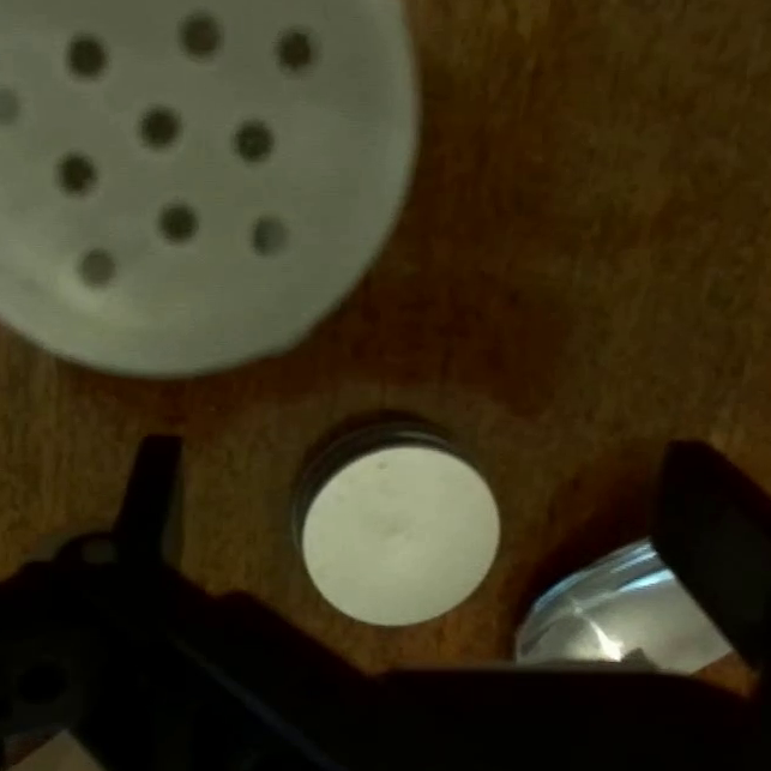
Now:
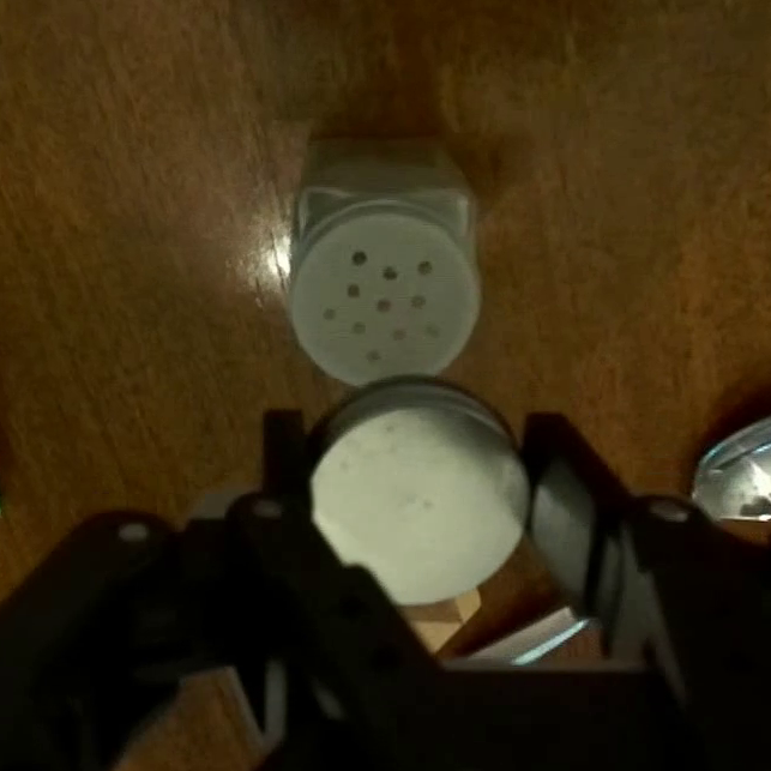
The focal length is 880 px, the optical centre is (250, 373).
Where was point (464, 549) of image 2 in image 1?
moved
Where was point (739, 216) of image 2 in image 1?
[697, 297]
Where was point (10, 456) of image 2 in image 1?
out of view
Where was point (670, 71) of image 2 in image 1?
[668, 46]
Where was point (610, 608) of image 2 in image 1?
on the gripper
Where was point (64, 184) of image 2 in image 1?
out of view
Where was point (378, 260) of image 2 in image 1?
out of view
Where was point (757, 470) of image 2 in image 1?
hidden
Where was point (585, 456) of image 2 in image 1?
on the gripper
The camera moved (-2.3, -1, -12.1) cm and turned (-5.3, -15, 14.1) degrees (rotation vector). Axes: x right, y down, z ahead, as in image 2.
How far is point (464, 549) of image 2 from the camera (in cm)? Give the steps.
Match in image 1: it moved, so can't triangulate
Estimated depth: about 16.5 cm
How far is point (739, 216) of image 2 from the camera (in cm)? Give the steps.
Match in image 1: (697, 297)
Lens distortion: small
Corrected for the turn = (697, 297) rotated by (5.3, 15, -14.1) degrees = (998, 28)
Disparity in x = 998 - 739 = 259 px
Pixels from centre = 998 - 250 = 748 px
Depth = (focal length * move right - pixels from centre * move ahead) / disparity = (880 * (-2.3) - 748 * (-12.1)) / 259 = (-2024 - (-9050.8)) / 259 = 7026.8 / 259 = 27.1 cm
